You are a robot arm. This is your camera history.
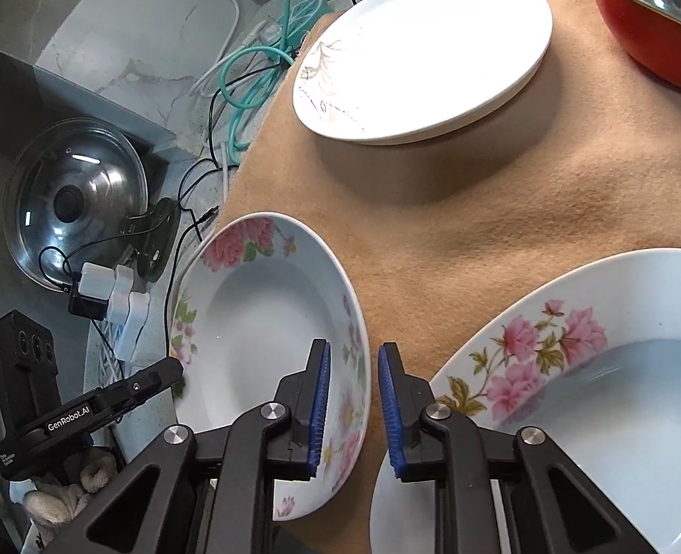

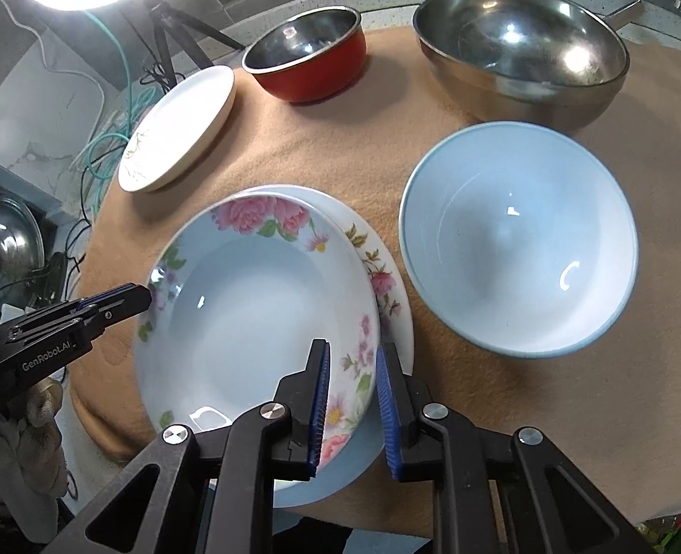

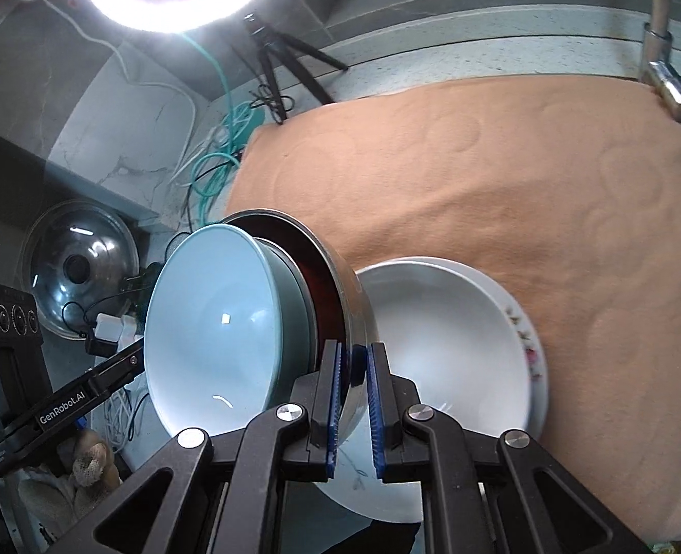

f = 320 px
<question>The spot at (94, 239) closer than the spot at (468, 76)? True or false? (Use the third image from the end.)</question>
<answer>false</answer>
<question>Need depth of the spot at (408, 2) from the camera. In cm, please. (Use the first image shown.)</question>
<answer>Somewhere near 17.0 centimetres.</answer>
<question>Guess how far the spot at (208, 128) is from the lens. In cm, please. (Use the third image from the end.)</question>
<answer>Maybe 41.4 centimetres.</answer>
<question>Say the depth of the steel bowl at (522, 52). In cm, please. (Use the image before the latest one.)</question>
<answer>It's about 16.0 centimetres away.</answer>
